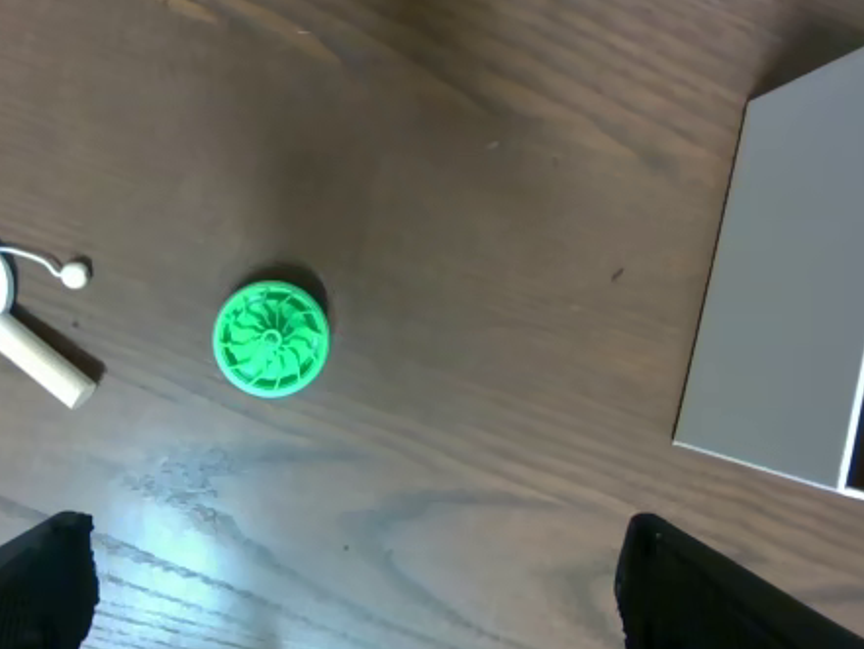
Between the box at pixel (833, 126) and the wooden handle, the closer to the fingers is the wooden handle.
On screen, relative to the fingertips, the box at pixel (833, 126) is higher.
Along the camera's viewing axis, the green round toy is 28.2 cm out.
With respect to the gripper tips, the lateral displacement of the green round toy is 3.3 cm left.
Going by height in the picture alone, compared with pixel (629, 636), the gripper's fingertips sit higher.
